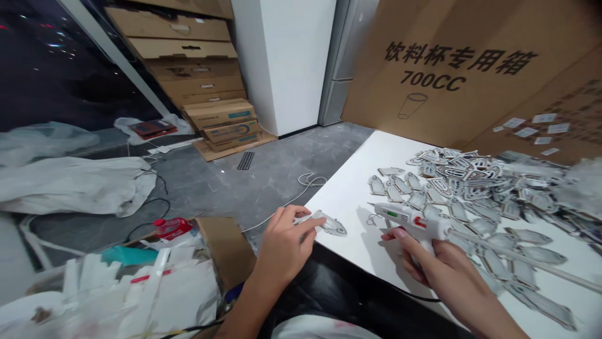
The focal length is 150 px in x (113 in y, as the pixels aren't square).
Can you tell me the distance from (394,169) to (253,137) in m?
1.395

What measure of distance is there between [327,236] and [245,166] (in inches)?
47.94

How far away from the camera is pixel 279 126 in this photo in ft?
5.257

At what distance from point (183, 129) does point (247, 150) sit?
596 millimetres

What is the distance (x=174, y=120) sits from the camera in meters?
1.403

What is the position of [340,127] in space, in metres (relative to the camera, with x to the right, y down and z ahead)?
(0.460, -0.723, 2.064)

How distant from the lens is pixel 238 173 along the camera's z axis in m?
1.284

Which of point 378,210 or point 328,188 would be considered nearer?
point 378,210

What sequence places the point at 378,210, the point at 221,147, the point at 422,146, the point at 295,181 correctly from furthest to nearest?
the point at 221,147 > the point at 295,181 > the point at 422,146 > the point at 378,210

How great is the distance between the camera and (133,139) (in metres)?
1.243

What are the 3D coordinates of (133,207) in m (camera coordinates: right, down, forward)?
(-1.138, 0.353, 0.999)

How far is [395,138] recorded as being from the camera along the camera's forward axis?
594 mm

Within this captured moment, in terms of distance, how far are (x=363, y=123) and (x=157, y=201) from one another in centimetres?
145.9

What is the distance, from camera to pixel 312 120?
1.855m

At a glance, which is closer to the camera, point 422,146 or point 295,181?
point 422,146

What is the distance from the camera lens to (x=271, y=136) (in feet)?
5.586

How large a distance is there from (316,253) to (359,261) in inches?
8.04

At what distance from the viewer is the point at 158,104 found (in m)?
1.338

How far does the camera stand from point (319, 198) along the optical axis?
1.176 ft

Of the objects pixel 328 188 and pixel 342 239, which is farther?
pixel 328 188

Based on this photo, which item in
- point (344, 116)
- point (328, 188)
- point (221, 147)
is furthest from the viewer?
point (221, 147)

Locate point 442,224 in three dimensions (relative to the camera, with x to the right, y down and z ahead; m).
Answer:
(0.171, 0.095, 0.191)

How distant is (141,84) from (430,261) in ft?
6.509
